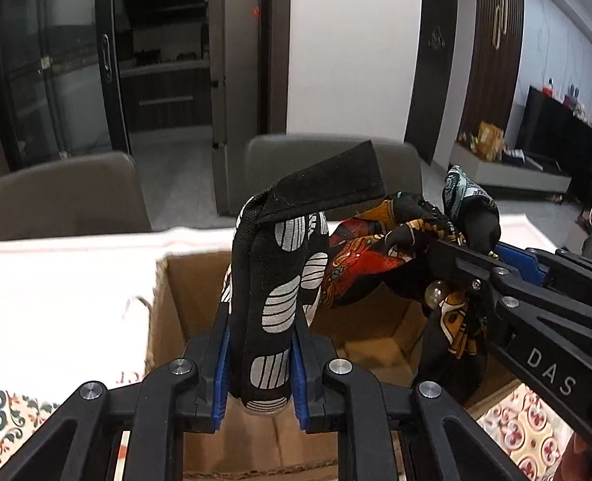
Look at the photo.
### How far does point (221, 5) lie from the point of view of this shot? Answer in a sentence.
The camera is 997mm from point (221, 5).

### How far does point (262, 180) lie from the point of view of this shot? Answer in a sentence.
The camera is 512mm from point (262, 180).

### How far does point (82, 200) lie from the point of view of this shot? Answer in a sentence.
The camera is 425mm from point (82, 200).

